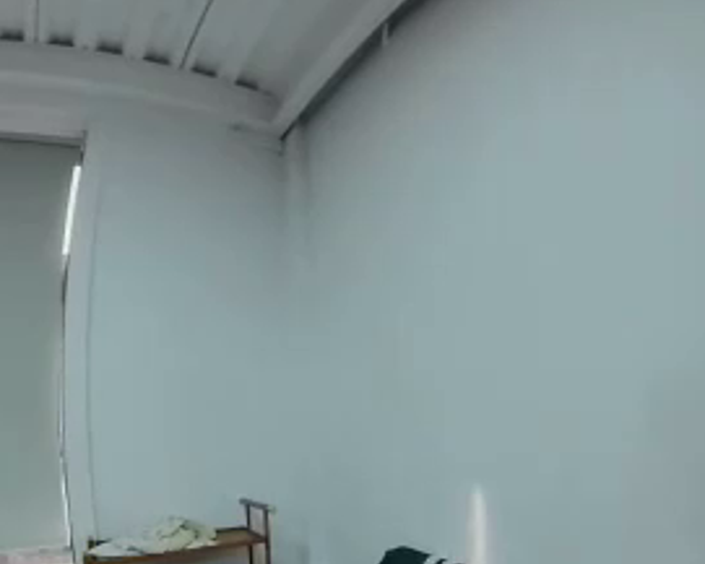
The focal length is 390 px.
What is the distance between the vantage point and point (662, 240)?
767mm

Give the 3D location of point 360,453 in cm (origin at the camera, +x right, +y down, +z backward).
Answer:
(3.4, 64.8, -140.1)

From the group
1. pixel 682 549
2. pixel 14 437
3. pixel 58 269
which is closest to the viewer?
pixel 682 549

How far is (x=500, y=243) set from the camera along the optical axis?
3.670ft

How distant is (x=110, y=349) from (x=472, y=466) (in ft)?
4.756

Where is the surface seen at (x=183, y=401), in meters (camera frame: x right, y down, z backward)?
(-0.727, 0.479, -1.537)

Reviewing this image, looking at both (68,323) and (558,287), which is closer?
(558,287)

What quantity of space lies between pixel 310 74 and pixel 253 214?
73.6 cm

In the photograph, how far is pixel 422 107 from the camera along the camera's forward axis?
151.3 cm

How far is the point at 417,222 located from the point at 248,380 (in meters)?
1.007

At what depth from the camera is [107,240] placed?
1609 millimetres

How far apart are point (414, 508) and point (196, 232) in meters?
1.538

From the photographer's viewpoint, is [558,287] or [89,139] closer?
[558,287]

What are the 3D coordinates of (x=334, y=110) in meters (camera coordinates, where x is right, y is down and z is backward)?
(-0.086, -0.882, -2.067)

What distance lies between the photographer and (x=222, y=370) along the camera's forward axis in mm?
1679

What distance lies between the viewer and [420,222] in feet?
4.619

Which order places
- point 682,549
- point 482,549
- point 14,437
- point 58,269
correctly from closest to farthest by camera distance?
1. point 682,549
2. point 482,549
3. point 14,437
4. point 58,269

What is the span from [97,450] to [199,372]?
54.1 cm

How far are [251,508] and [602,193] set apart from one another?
64.38 inches

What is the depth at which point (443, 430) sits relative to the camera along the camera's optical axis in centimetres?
112.1

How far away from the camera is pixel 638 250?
0.804m

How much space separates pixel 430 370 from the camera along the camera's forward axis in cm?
122.0

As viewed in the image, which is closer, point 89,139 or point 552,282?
point 552,282
